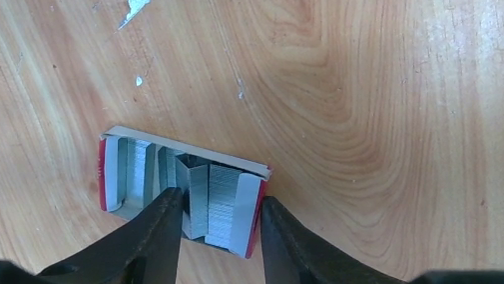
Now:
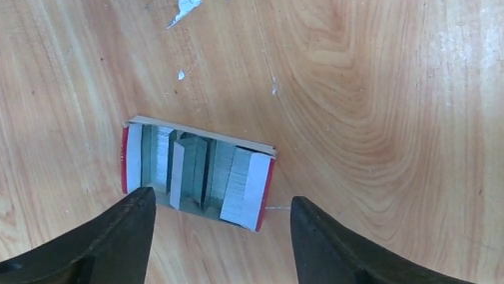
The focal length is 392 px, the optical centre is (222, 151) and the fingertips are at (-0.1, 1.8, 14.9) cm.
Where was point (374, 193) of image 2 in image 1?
[361, 206]
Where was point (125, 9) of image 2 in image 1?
[72, 10]
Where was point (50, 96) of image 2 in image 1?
[6, 108]
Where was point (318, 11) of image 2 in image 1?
[283, 1]
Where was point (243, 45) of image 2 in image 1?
[202, 44]
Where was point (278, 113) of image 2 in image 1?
[248, 119]
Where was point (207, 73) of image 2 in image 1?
[166, 77]
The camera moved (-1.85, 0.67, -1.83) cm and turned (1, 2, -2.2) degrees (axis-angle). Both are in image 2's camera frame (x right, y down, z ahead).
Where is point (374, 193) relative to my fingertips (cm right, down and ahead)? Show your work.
Match in image 1: (361, 206)
Lens distortion: small
Without the rotation = (361, 206) rotated by (-1, -2, 2.2) degrees = (344, 217)
Shift in x = 344 - 374 = -30 px
Pixels from centre = 344 - 222 = 122 px
Depth = (focal length · move right - pixels from centre · move ahead) / shift = (392 · (-1.85) - 122 · (-1.83)) / (-30) = (-725.2 - (-223.26)) / (-30) = -501.94 / (-30) = 16.7 cm
Right of the camera = (x - centre x) · depth / focal length = (374 - 222) · 16.7 / 392 = 6.5 cm
Down from the camera = (y - centre y) · depth / focal length = (193 - 151) · 16.7 / 392 = 1.8 cm
From the fingertips = (right, down, depth) - fingertips = (6.5, 1.8, 16.7) - (-0.1, 1.8, 14.9) = (6.6, 0.0, 1.8) cm
Between the fingers? no
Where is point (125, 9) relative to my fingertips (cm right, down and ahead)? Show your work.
Match in image 1: (72, 10)
Lens distortion: small
Without the rotation = (72, 10) rotated by (-1, -2, 2.2) degrees = (63, 10)
Shift in x = 63 - 125 = -62 px
Pixels from centre = 63 - 222 = -159 px
Depth = (focal length · move right - pixels from centre · move ahead) / shift = (392 · (-1.85) - (-159) · (-1.83)) / (-62) = (-725.2 - 290.97) / (-62) = -1016.17 / (-62) = 16.4 cm
Right of the camera = (x - centre x) · depth / focal length = (125 - 222) · 16.4 / 392 = -4.1 cm
Down from the camera = (y - centre y) · depth / focal length = (9 - 151) · 16.4 / 392 = -5.9 cm
From the fingertips = (right, down, depth) - fingertips = (-4.1, -5.9, 16.4) - (-0.1, 1.8, 14.9) = (-4.0, -7.7, 1.5) cm
Between the fingers? no
